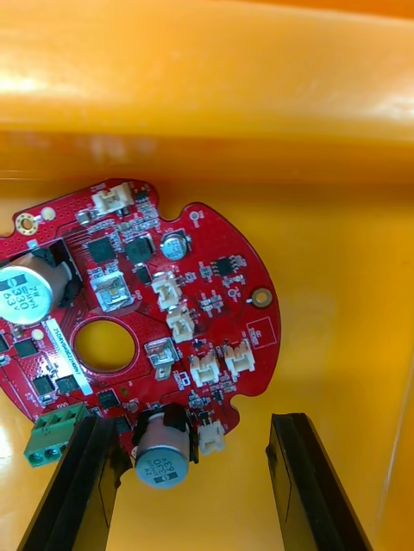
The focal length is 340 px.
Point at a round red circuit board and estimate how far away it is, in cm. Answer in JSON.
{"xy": [128, 318], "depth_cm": 10.2}
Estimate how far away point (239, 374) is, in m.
0.110
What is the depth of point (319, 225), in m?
0.114
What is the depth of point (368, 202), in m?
0.114
